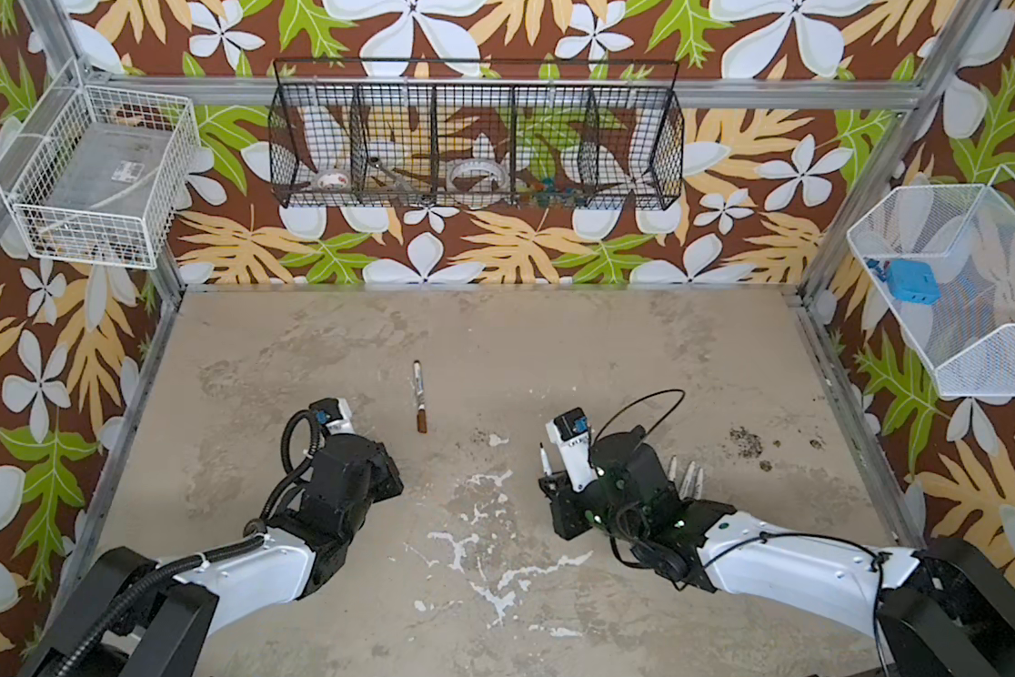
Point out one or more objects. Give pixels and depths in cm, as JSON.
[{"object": "white wire basket", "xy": [101, 177], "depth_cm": 86.9}, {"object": "blue object in basket", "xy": [911, 280], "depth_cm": 87.3}, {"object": "black wire basket", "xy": [437, 132], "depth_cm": 98.3}]
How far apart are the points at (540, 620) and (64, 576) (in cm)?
66.4
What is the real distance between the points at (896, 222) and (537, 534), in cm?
73.6
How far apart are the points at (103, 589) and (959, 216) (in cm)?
106.3
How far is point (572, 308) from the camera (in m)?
1.22
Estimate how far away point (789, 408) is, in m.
1.06
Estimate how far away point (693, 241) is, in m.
1.18
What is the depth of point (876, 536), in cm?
94.3
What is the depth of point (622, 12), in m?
0.87
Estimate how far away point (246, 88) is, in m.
0.94
